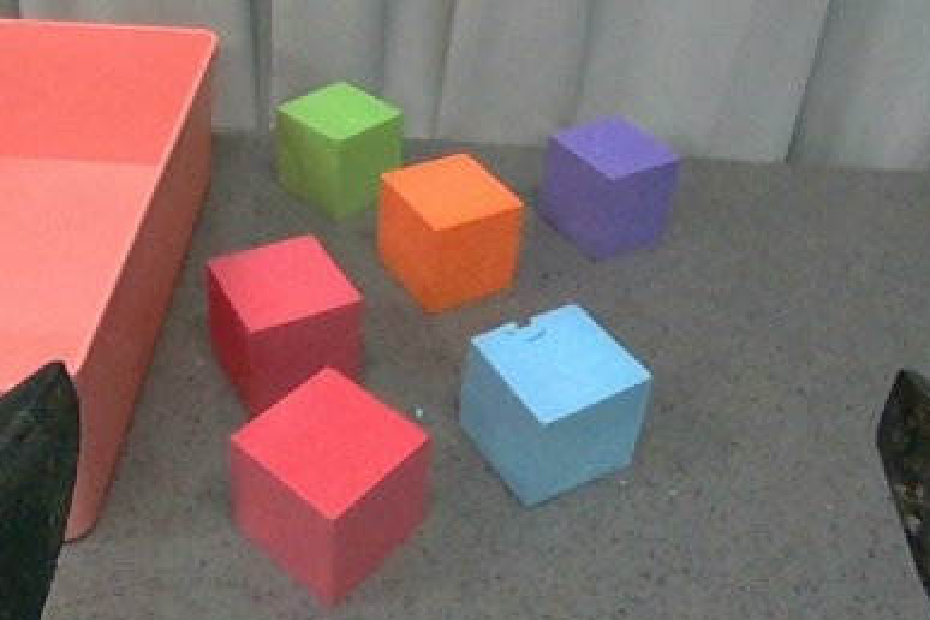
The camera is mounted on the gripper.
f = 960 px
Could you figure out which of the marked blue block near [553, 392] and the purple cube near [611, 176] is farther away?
purple cube
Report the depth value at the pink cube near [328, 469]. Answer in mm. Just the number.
376
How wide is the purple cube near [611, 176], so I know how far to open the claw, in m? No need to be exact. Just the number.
0.08
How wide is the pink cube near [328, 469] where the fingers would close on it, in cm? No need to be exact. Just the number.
8
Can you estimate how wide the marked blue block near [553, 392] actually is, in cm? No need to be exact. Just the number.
9
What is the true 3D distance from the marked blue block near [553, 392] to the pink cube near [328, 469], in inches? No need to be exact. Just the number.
4
